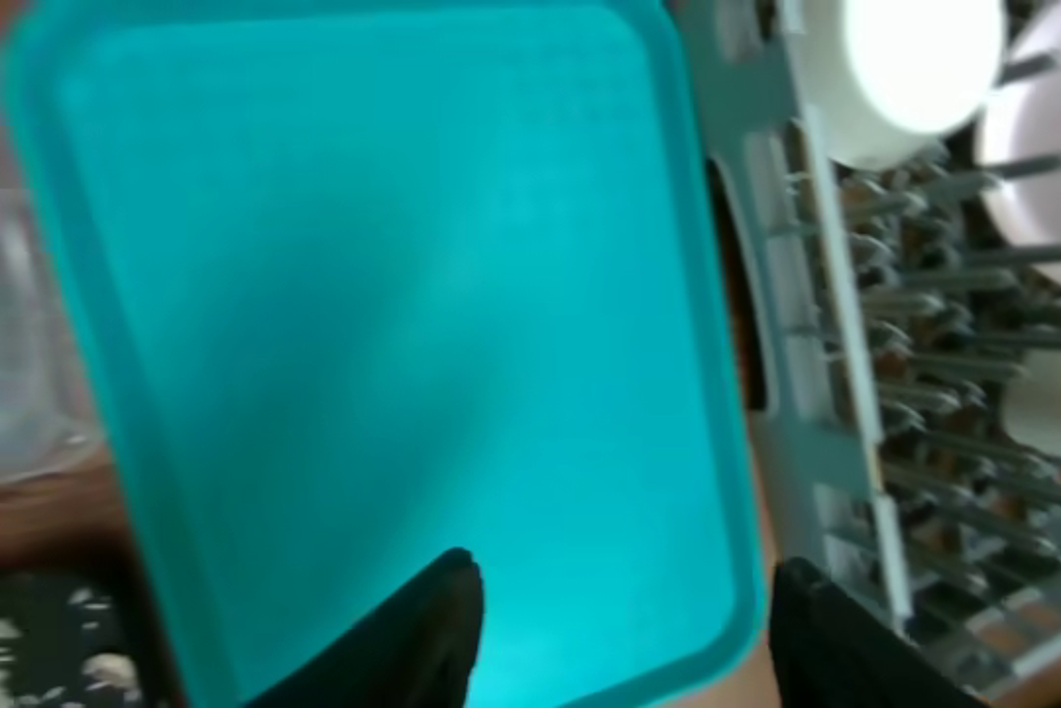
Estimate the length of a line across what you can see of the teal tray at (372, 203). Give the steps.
Real span ≈ 30.1 cm
Edges: (96, 390), (719, 293)
Span in pixels = √((719 - 96)² + (390 - 293)²) = 631 px
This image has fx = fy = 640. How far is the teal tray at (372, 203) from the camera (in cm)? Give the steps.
Distance = focal length × real span / span in pixels = 640 × 30.1 / 631 = 30.5 cm
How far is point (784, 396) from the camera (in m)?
0.353
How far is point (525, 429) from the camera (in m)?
0.349
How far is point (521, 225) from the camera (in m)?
0.338
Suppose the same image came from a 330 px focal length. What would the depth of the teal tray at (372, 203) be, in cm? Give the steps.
Distance = focal length × real span / span in pixels = 330 × 30.1 / 631 = 15.7 cm
